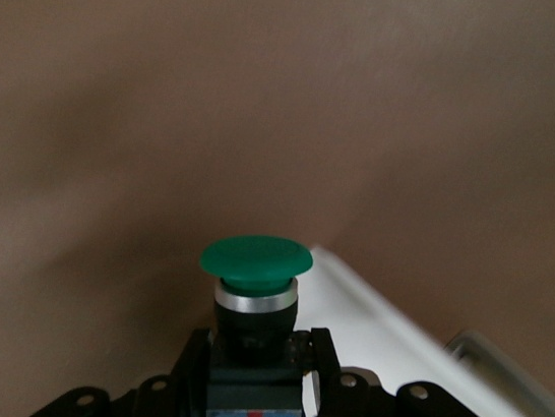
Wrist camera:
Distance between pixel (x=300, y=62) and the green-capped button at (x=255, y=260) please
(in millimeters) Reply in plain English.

Estimated: 197 millimetres.

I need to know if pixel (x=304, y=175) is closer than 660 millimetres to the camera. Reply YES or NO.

YES

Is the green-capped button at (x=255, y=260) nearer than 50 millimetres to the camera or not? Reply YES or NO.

NO

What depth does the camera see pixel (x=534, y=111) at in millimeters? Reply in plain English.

288 millimetres from the camera.

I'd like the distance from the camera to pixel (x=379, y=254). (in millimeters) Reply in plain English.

It's about 307 millimetres away.

